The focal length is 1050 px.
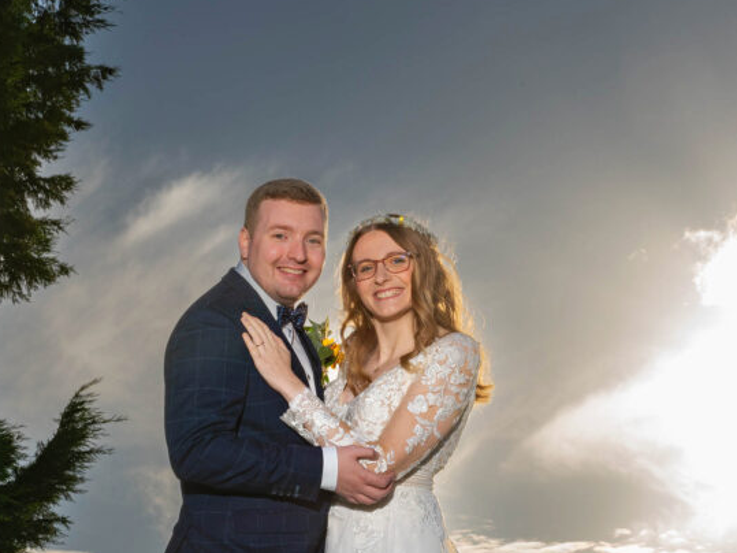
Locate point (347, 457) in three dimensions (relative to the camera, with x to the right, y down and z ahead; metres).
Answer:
(-0.08, 0.73, 4.26)

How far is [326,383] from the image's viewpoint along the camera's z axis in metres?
5.36

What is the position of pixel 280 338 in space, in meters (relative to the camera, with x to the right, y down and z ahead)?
(-0.38, 0.27, 4.57)

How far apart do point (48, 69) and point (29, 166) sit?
162cm

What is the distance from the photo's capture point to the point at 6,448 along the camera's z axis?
13.3 metres

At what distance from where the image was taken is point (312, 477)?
13.7ft

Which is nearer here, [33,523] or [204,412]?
[204,412]

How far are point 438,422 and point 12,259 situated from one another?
1329cm

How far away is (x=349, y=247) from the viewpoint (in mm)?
5137

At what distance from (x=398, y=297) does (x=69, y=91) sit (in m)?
13.6

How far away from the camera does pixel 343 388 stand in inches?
202

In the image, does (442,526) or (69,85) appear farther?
(69,85)

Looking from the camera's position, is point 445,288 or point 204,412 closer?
point 204,412

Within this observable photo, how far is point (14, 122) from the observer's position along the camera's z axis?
53.1 ft

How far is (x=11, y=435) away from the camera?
13.6 metres

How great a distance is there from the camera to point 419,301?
493 cm

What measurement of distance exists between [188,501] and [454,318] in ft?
4.94

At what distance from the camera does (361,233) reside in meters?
5.08

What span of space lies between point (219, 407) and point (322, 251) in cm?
96

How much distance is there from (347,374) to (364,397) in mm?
381

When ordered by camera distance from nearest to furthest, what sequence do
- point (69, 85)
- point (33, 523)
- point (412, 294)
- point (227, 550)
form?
point (227, 550) < point (412, 294) < point (33, 523) < point (69, 85)

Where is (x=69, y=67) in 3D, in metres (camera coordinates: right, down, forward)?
(-4.95, -3.46, 17.04)

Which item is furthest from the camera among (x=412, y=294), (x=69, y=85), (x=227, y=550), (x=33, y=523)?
(x=69, y=85)
